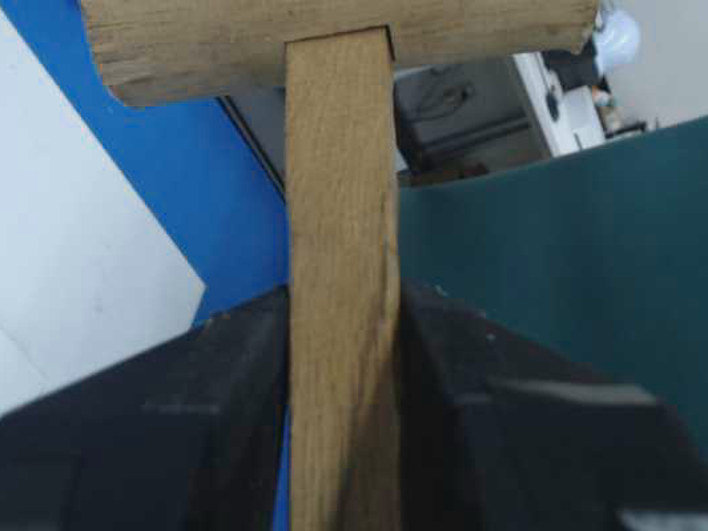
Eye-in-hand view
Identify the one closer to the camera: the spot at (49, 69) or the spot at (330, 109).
the spot at (330, 109)
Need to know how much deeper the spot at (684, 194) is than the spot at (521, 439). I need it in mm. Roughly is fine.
467 millimetres
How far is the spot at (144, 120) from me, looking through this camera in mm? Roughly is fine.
514 millimetres
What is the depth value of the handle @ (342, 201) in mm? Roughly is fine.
143 millimetres
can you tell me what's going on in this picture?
it's a close-up from a gripper camera of a wooden piece with a bar across its top, with blue, white and green surfaces and a cluttered work area behind it.
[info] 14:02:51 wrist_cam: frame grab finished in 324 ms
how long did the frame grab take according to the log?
the frame grab took 324 ms.
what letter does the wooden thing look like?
a capital t
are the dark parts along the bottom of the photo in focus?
no, the dark parts at the bottom are quite blurry.
